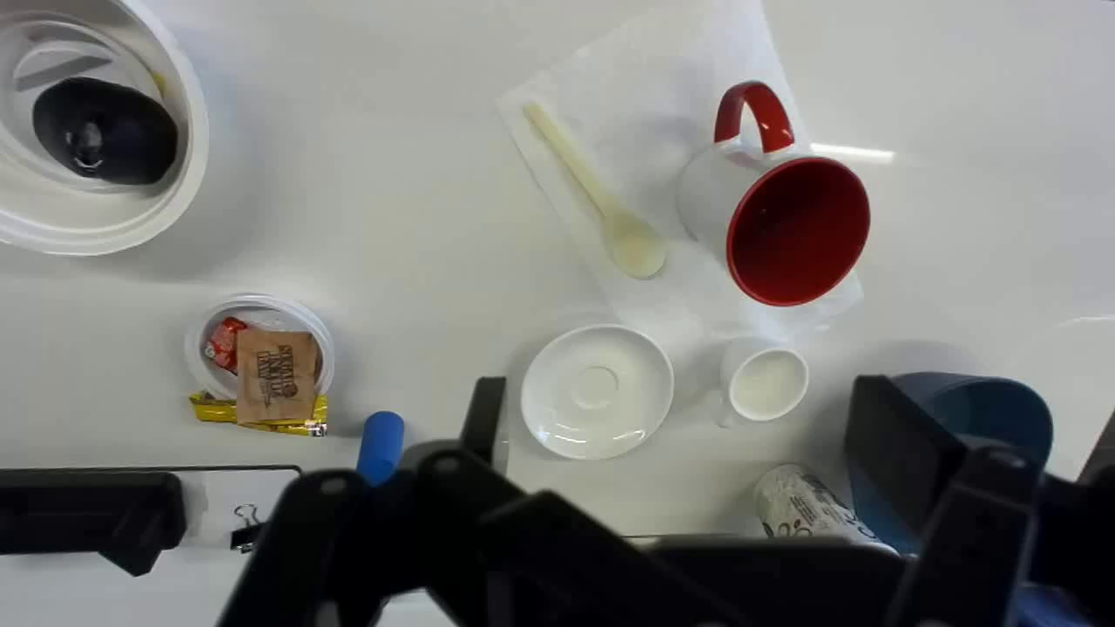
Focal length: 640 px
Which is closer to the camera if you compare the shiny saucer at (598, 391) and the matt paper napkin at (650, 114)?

The matt paper napkin is closer.

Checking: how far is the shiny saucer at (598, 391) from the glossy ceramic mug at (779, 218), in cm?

About 18.9 centimeters, straight-line.

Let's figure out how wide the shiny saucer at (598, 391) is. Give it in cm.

roughly 12.4 centimeters

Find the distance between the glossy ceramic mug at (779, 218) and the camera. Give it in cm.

Its depth is about 43.0 centimeters.

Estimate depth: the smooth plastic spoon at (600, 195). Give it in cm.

That's 44.4 centimeters.

